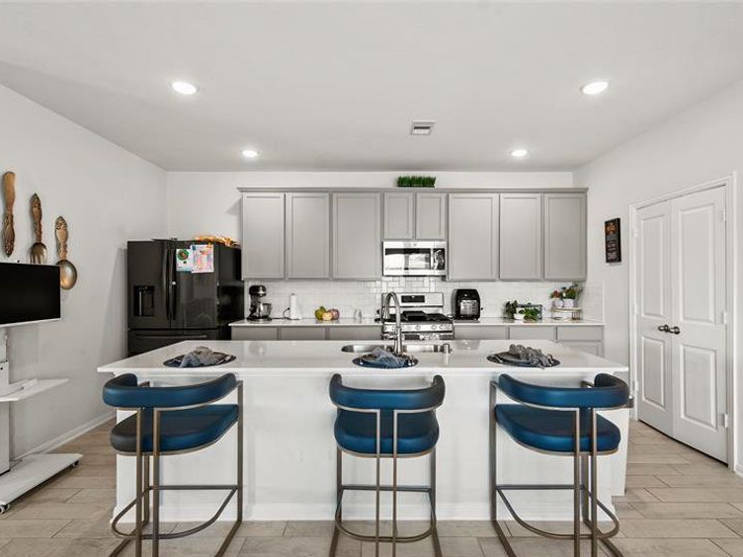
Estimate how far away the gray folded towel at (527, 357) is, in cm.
229.9
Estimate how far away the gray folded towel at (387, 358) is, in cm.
224.4
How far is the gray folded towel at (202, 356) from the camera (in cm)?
228.5
